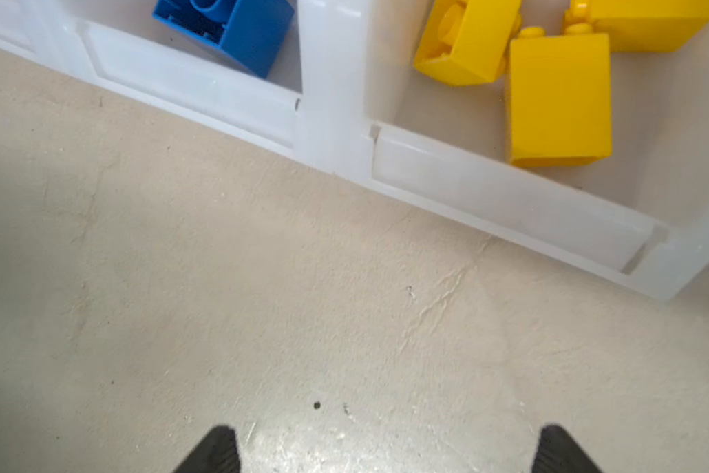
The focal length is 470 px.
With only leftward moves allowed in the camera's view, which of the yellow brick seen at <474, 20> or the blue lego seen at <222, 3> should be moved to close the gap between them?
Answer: The yellow brick
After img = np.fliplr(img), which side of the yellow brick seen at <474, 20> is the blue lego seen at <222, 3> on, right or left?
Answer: Right
